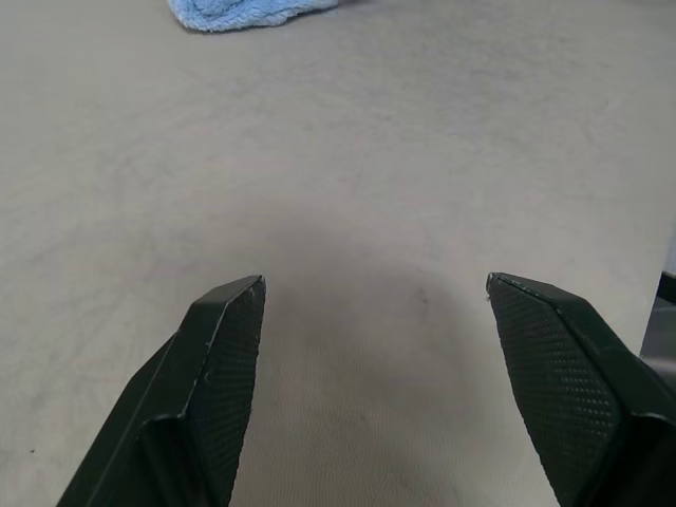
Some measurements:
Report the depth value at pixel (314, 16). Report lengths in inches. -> 10.1 in
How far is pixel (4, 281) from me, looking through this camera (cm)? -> 14.0 cm
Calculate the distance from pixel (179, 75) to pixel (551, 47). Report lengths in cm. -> 22.0 cm
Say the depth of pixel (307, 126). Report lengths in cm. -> 19.5 cm
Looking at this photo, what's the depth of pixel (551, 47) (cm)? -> 25.3 cm
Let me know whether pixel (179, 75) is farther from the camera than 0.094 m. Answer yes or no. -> yes
